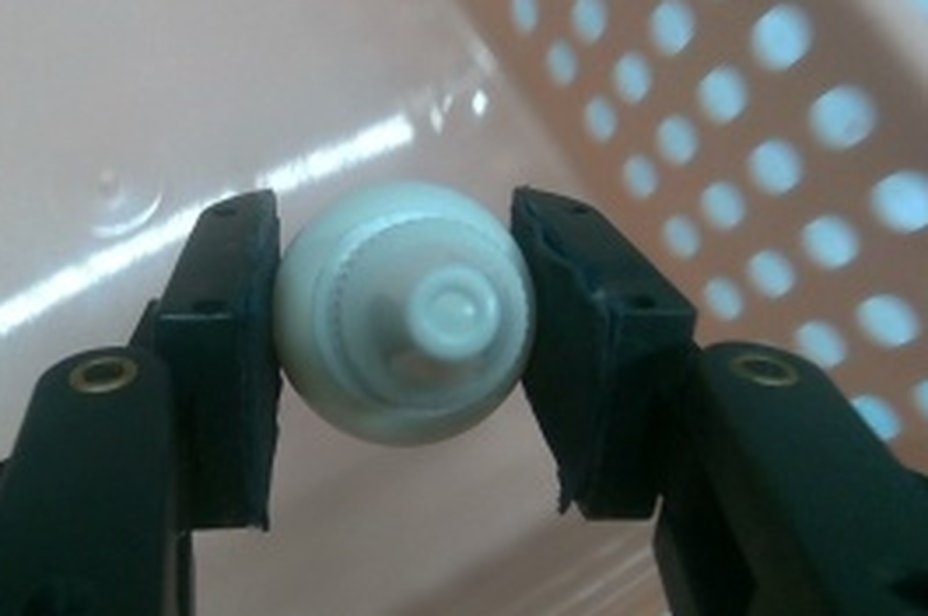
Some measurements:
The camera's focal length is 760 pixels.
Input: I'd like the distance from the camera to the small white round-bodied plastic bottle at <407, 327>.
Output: 8.6 cm.
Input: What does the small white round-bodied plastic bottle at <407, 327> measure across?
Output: 3.1 cm.
